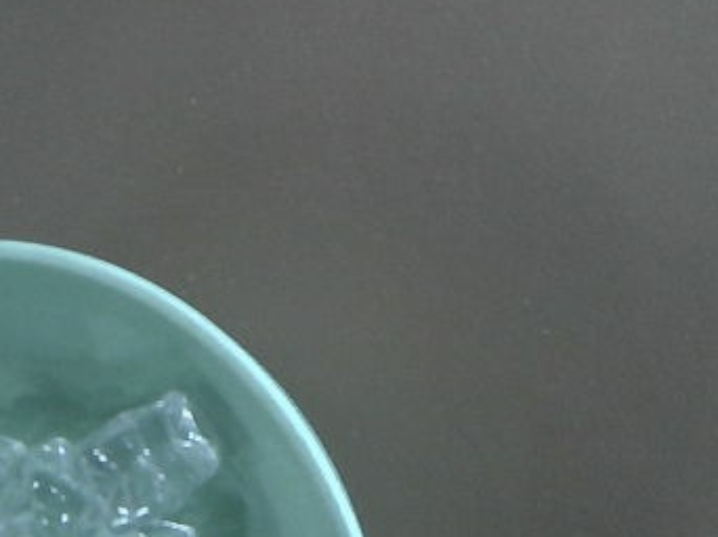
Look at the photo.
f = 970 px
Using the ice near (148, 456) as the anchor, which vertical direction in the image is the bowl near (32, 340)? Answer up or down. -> up
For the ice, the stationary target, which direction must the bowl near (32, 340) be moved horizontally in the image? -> right
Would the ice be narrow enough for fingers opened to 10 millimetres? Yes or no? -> no
